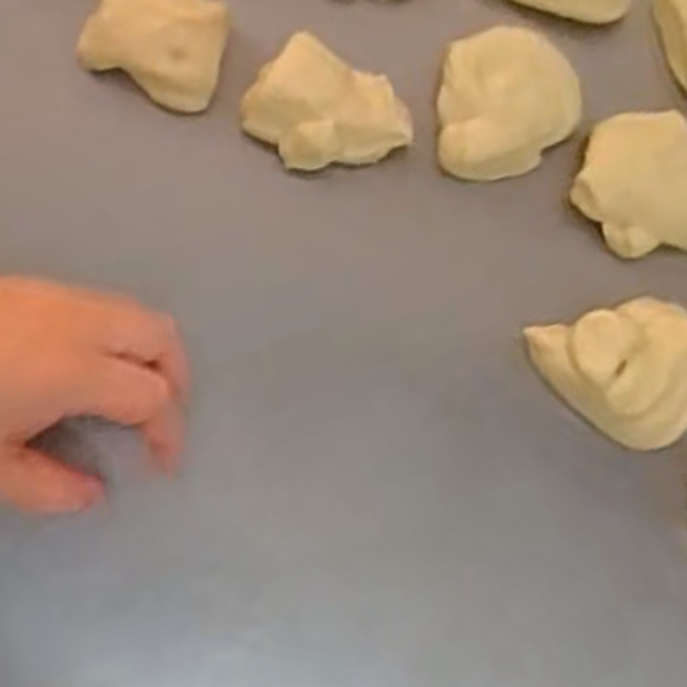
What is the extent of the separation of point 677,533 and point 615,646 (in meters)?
0.056

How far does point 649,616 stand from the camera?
0.552 m

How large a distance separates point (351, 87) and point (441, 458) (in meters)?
0.179

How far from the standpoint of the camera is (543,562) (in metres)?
0.560

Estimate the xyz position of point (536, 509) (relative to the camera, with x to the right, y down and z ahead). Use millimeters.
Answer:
(87, 73, 568)

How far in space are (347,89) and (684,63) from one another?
163mm

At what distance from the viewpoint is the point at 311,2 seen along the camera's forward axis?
23.17 inches

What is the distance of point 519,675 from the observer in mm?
547

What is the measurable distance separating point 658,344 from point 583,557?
0.101m

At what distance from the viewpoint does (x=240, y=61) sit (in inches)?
23.01

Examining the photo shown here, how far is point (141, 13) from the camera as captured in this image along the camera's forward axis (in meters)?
0.535

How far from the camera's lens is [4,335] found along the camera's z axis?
479 mm

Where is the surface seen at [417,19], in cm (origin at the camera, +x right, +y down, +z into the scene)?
(3.7, -16.2, 59.2)

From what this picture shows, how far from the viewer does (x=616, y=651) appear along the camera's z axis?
54.9cm

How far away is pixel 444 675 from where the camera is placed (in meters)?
0.547

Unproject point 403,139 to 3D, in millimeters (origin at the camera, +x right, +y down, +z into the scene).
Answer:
(28, -95, 553)
